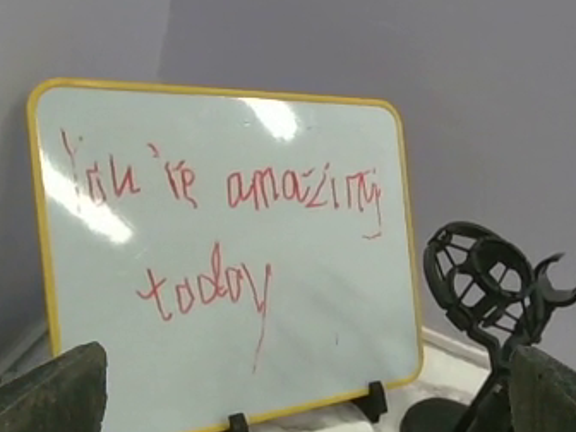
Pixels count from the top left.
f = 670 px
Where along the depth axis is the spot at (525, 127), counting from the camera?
approx. 68.5 centimetres
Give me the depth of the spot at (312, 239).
approx. 60.5 centimetres
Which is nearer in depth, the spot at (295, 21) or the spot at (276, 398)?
the spot at (276, 398)
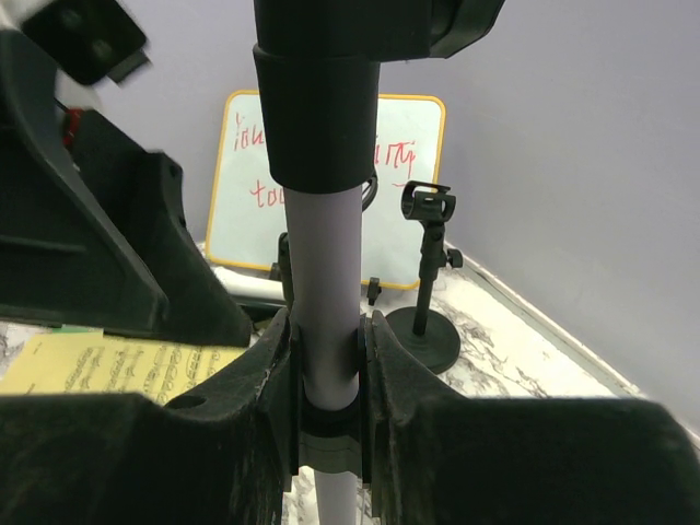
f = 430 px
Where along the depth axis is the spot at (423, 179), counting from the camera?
approx. 60.9 centimetres
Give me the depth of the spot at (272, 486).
approx. 9.1 centimetres
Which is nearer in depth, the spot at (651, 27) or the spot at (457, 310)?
the spot at (651, 27)
